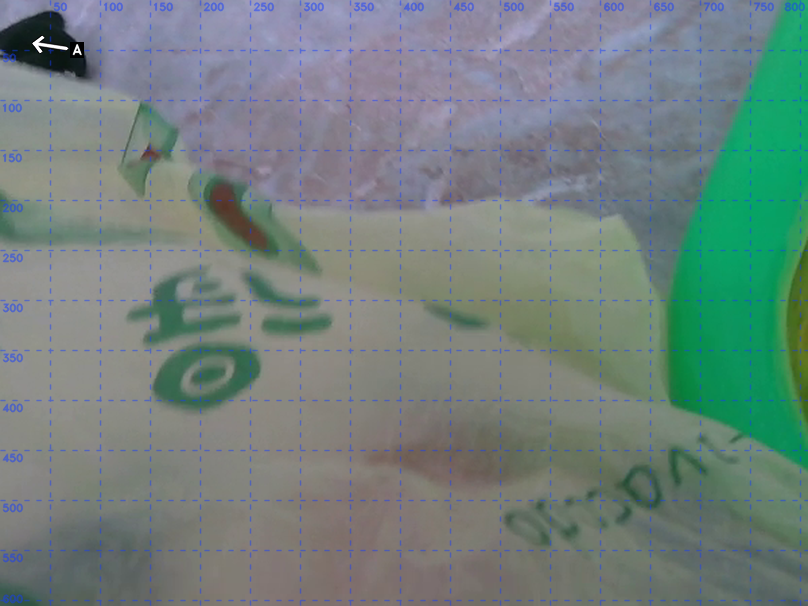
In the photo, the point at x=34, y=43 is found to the left of the gripper.
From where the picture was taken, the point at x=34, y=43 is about 32 cm away.
